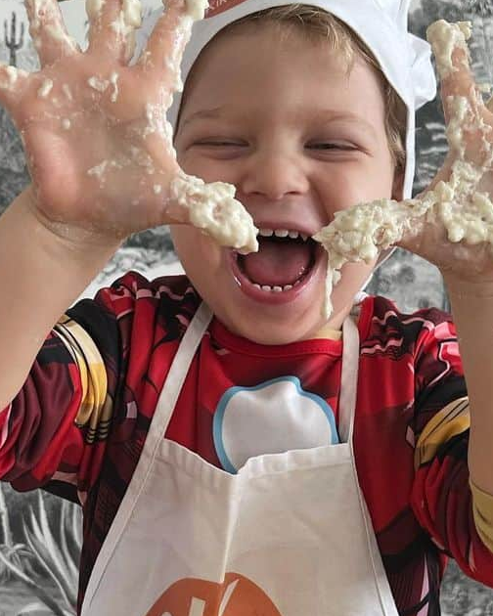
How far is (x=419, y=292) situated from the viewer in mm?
1616

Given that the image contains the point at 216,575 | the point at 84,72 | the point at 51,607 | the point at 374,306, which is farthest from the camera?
the point at 51,607

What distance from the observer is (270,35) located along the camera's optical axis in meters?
0.86

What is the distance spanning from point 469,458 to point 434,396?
0.54 feet

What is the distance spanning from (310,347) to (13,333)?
339mm

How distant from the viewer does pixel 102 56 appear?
1.75ft

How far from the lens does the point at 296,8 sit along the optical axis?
88 centimetres

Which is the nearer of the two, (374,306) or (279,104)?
(279,104)

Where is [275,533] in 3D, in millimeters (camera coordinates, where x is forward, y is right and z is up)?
(832, 20, -157)

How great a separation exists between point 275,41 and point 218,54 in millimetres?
46

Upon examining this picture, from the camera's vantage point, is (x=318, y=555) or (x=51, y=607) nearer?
(x=318, y=555)

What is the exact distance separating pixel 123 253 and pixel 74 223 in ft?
3.42

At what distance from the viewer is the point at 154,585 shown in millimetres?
843

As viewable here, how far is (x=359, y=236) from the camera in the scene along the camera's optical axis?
0.54m

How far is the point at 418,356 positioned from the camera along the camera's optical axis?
0.91 meters

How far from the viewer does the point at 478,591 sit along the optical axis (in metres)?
1.60

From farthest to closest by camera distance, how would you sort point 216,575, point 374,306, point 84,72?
point 374,306 → point 216,575 → point 84,72

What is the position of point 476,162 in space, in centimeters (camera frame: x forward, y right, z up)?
(55, 10, 7)

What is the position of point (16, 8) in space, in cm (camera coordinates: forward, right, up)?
(161, -29, 38)

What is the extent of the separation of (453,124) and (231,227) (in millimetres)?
113

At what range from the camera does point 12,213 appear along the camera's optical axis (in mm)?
585

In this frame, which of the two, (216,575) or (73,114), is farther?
(216,575)

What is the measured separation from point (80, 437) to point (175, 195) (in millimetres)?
394
